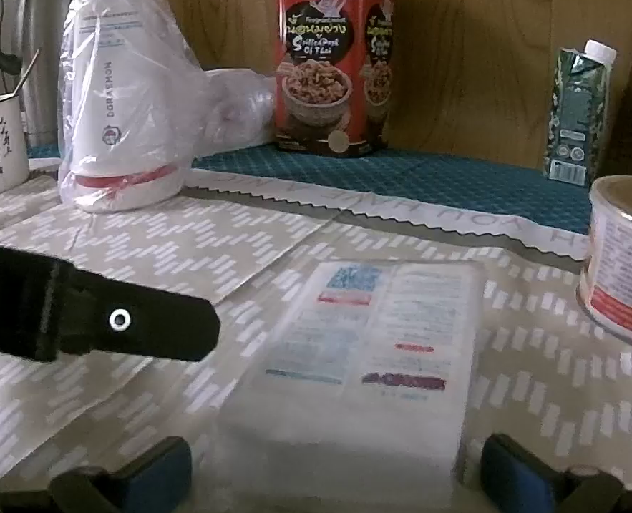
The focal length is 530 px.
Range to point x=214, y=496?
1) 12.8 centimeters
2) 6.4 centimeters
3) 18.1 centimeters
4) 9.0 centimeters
1

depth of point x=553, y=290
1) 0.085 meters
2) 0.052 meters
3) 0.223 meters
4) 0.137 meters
3

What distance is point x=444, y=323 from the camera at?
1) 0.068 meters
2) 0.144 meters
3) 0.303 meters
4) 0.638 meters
2

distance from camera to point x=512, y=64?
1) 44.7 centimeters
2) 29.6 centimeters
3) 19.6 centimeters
1

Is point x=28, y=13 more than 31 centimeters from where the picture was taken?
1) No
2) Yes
2

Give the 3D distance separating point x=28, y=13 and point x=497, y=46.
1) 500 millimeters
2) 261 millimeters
1

